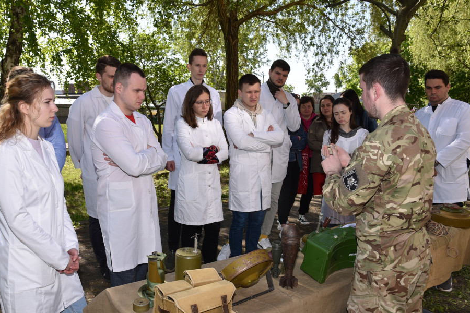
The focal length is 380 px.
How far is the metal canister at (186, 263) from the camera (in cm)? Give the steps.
Edges: (183, 247), (183, 279)
Physical size ≈ 19.3 cm
Size in the image = 279 − 247 = 32 px
Distance = focal length × physical size ÷ size in the image = 380 × 19.3 ÷ 32 = 229.2 cm
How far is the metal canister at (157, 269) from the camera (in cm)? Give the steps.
Edges: (156, 251), (155, 283)
Physical size ≈ 18.5 cm
Size in the image = √((156 − 155)² + (283 − 251)²) = 32 px
Distance = focal length × physical size ÷ size in the image = 380 × 18.5 ÷ 32 = 219.7 cm
